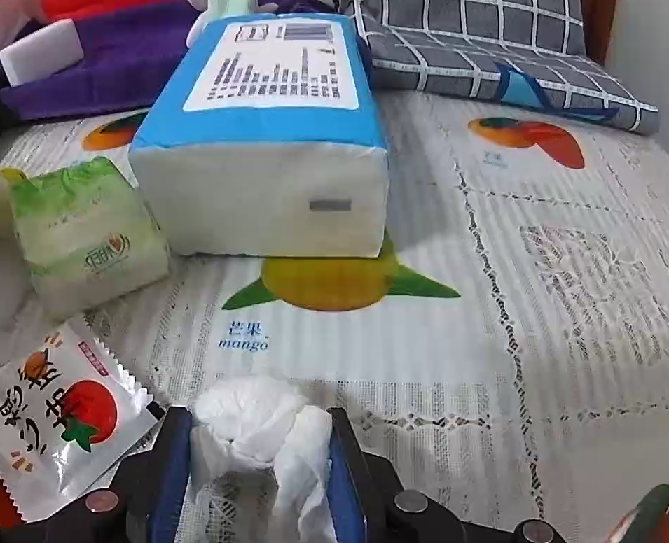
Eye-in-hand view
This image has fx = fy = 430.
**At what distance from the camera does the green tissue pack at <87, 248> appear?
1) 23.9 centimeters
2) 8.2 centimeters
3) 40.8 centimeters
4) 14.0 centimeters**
4)

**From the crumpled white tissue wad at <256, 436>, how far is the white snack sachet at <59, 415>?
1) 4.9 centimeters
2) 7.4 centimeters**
2)

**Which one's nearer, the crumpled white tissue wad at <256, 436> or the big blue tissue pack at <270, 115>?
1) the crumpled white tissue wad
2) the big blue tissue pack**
1)

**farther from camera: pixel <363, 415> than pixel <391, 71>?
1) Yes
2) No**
2)

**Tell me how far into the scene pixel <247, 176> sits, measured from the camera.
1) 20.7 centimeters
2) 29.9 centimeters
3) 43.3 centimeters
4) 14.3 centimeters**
4)

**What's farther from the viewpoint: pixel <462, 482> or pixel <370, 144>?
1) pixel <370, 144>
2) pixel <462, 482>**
1)

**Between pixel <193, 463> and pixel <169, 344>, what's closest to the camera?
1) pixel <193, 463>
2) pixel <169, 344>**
1)

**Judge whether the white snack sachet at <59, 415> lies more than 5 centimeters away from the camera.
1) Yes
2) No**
1)

